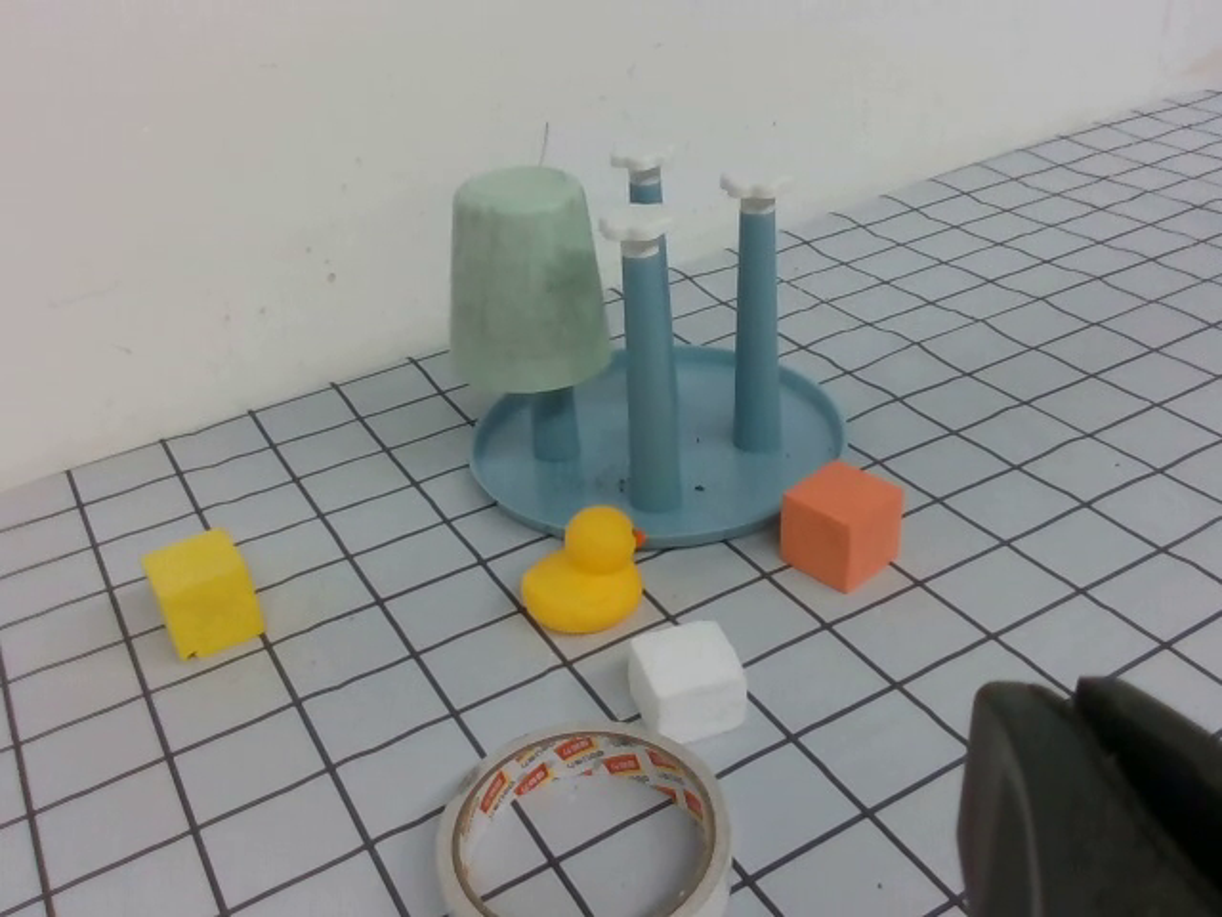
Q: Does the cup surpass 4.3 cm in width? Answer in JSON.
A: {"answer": true}
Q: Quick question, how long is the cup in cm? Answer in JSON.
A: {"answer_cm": 10.5}
